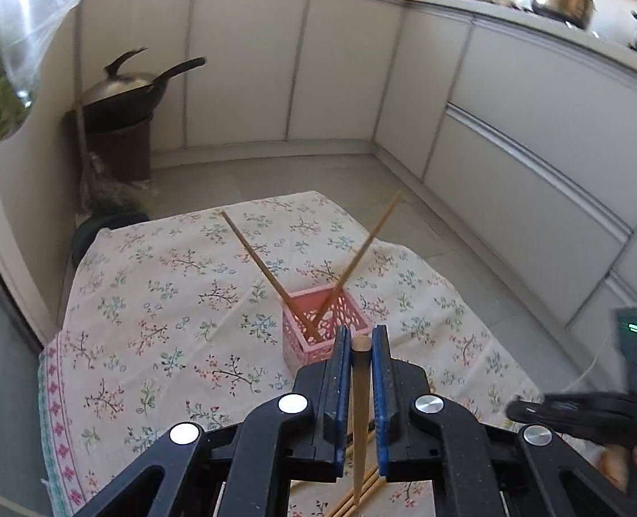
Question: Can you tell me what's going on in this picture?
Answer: A black robotic gripper holds a wooden stick over a flower-patterned cloth, where a pink container holds two more sticks, with pale cabinets and a dark pan in the background.

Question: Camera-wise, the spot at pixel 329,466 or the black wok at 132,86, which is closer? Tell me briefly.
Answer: The spot at pixel 329,466 is nearer the lens.

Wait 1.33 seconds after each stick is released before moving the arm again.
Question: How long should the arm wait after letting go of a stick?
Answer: 1.33 seconds

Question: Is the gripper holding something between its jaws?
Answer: Yes, a wooden stick.

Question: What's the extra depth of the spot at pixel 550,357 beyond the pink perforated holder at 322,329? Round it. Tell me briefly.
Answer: Roughly 15 inches.

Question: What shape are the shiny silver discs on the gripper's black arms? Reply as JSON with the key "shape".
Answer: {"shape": "round"}

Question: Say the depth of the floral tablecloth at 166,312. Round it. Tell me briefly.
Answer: The floral tablecloth at 166,312 sits about 17 inches away.

